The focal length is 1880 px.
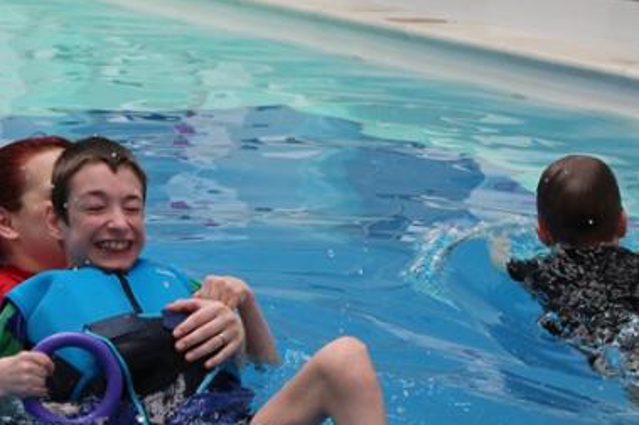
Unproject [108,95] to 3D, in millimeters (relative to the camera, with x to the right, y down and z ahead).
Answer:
(-948, -528, 8424)

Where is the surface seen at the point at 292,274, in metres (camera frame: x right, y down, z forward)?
(-0.08, 0.18, 5.50)

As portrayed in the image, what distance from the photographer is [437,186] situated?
6787mm

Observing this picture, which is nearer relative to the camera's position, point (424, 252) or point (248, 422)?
point (248, 422)

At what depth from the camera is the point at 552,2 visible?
11.5 meters

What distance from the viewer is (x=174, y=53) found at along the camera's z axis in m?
9.82

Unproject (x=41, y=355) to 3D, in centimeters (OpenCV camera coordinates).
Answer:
(-49, 25, 330)

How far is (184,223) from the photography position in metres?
6.04

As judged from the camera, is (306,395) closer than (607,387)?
Yes

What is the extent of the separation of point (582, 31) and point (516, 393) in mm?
5592

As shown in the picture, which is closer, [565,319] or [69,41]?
[565,319]

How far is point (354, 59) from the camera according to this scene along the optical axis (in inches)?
382

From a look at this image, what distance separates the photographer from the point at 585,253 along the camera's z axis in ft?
15.0

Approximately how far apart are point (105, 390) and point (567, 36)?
6.39 metres

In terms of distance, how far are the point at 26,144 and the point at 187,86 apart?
496 centimetres

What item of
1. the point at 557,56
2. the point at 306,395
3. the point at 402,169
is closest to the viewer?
the point at 306,395

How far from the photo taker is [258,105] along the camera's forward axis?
836cm

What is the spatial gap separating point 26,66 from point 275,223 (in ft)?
11.3

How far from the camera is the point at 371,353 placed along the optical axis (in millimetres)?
4763

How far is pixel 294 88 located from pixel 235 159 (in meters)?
1.75

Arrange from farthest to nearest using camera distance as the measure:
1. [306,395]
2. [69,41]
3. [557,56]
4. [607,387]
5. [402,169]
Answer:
[69,41] → [557,56] → [402,169] → [607,387] → [306,395]

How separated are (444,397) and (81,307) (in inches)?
48.3

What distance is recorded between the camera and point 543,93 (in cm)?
864
